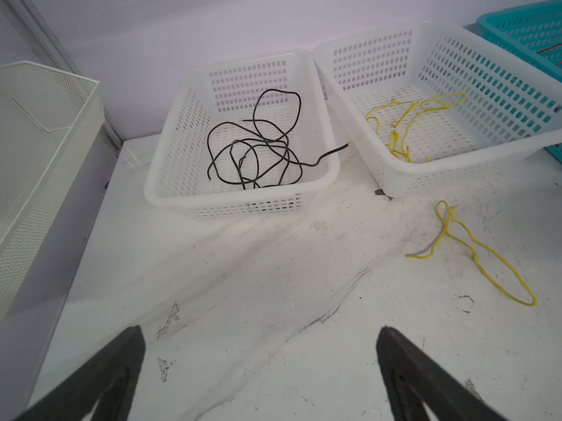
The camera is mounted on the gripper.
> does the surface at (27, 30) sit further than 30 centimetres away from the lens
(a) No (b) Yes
(b) Yes
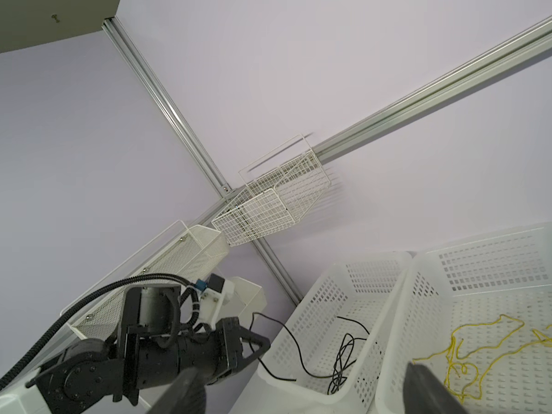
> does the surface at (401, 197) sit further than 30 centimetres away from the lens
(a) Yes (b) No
(a) Yes
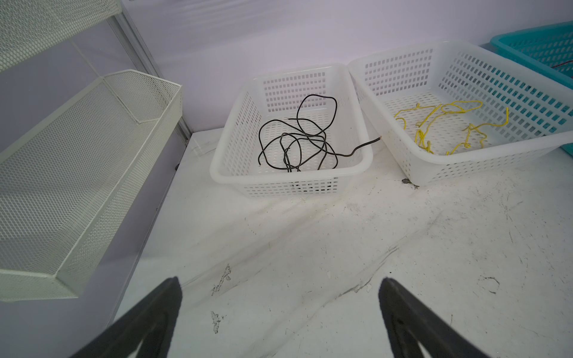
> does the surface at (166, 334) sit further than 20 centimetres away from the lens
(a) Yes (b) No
(b) No
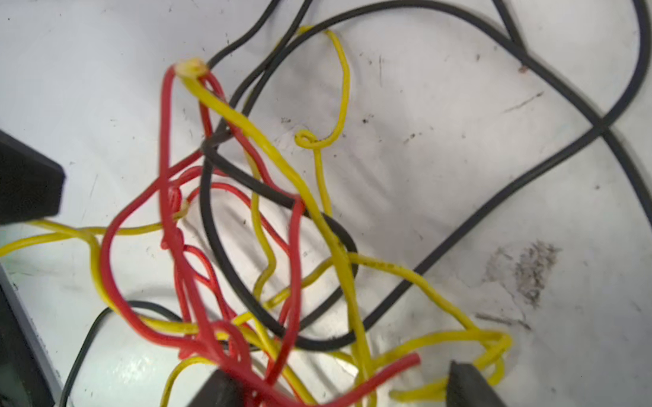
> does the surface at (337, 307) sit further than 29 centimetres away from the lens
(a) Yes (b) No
(b) No
